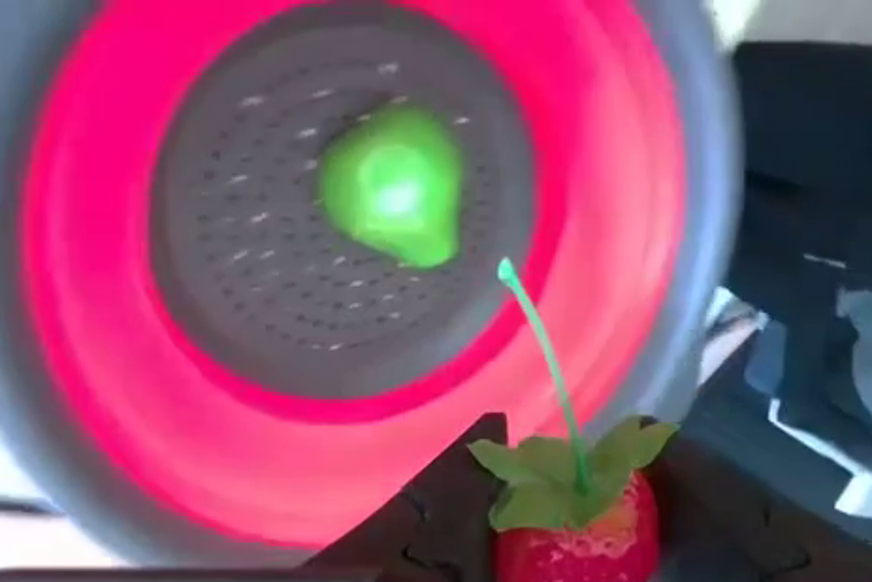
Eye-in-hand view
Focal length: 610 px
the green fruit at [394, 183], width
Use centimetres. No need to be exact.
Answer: I'd say 5 centimetres.
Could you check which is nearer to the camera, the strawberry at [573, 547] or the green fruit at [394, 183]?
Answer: The closer one is the strawberry.
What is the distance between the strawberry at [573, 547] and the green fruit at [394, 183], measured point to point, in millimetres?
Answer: Roughly 151 millimetres.
